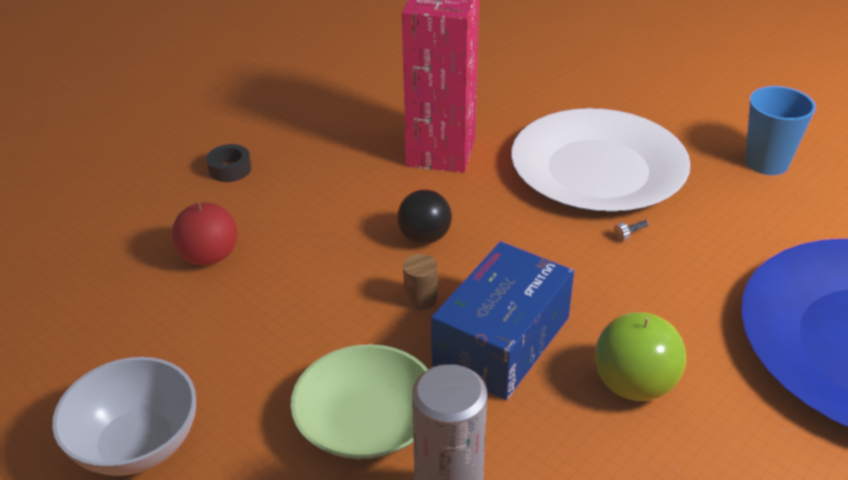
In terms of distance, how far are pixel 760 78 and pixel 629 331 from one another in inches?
23.29

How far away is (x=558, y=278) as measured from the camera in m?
0.875

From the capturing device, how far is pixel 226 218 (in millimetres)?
968

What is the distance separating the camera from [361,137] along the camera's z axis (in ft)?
3.821

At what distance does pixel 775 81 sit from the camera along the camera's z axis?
1252 mm

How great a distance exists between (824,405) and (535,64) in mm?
635

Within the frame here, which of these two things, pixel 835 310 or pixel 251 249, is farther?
pixel 251 249

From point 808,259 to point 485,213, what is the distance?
0.331m

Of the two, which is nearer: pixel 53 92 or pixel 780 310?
pixel 780 310

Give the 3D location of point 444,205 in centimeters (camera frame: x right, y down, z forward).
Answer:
(2.1, -3.5, 98.4)

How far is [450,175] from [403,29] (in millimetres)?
183

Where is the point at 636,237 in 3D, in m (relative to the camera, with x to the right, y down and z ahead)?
(0.223, -0.003, 1.015)

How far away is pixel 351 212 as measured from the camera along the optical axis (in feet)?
3.456

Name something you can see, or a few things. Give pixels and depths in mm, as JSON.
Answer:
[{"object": "cup", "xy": [773, 132], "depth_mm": 1053}]

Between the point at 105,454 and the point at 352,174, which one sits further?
the point at 352,174

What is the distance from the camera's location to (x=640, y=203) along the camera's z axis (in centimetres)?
103.0

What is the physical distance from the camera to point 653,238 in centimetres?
101.3

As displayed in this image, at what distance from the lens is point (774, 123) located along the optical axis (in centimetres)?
104.4
